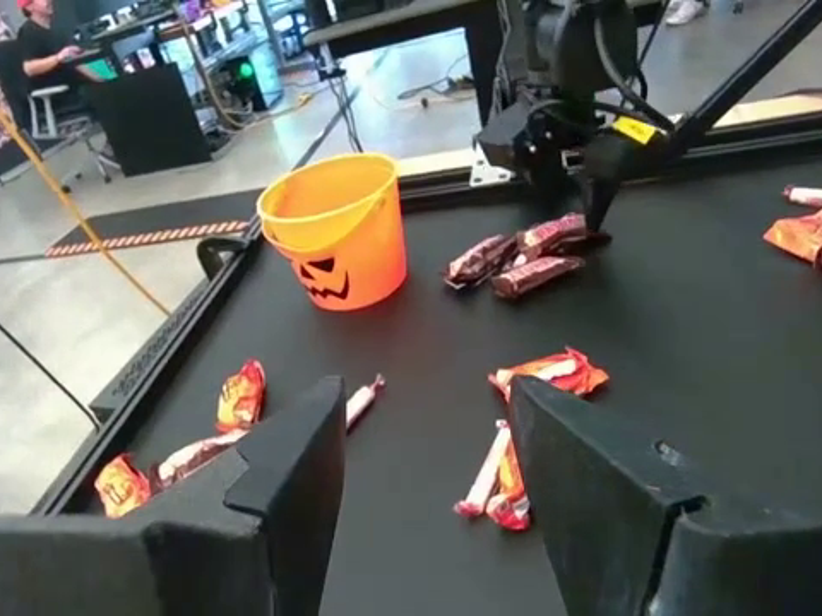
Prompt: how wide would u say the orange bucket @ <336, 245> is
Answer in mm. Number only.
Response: 124

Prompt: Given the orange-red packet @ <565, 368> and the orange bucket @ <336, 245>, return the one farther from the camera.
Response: orange bucket

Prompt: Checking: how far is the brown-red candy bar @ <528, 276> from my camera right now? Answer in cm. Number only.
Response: 50.8

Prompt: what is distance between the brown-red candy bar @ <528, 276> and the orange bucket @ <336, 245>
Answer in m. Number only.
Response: 0.179

